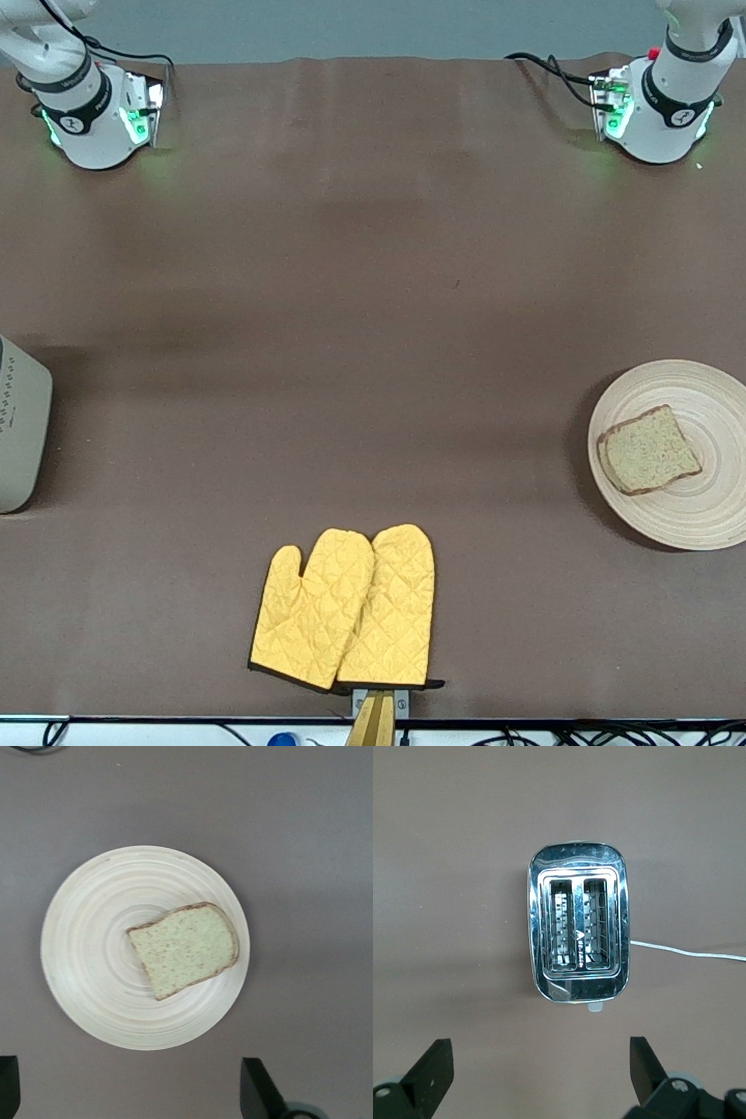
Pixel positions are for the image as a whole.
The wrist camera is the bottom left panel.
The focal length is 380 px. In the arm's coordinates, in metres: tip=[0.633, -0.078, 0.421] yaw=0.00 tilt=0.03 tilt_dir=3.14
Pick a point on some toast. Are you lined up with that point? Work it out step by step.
Toast: at (185, 949)
Spot straight below the gripper: (153, 956)
Offset right in the image ~ 0.045 m
Offset up in the image ~ 0.010 m
Image right, in the arm's axes = (cos(yaw), sin(yaw)) = (cos(0.00), sin(0.00)) = (1.000, 0.000)
Image up, in the arm's axes = (-sin(yaw), cos(yaw)) = (0.000, 1.000)
Move = offset right * image right + offset up * image up = 0.045 * (1.000, 0.000) + 0.010 * (0.000, 1.000) = (0.045, 0.010) m
Target = tip + move = (0.633, -0.078) + (0.045, 0.010) = (0.678, -0.068) m
Distance to move = sqrt(0.045**2 + 0.010**2) = 0.046 m
Lined up (within 0.02 m)? 0.046 >= 0.02, so no
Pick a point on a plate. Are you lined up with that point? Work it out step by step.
Plate: at (93, 952)
Spot straight below the gripper: (153, 956)
Offset right in the image ~ -0.093 m
Offset up in the image ~ 0.005 m
Image right, in the arm's axes = (cos(yaw), sin(yaw)) = (cos(0.00), sin(0.00)) = (1.000, 0.000)
Image up, in the arm's axes = (-sin(yaw), cos(yaw)) = (0.000, 1.000)
Move = offset right * image right + offset up * image up = -0.093 * (1.000, 0.000) + 0.005 * (0.000, 1.000) = (-0.093, 0.005) m
Target = tip + move = (0.633, -0.078) + (-0.093, 0.005) = (0.540, -0.073) m
Distance to move = sqrt((-0.093)**2 + 0.005**2) = 0.093 m
Lined up (within 0.02 m)? 0.093 >= 0.02, so no
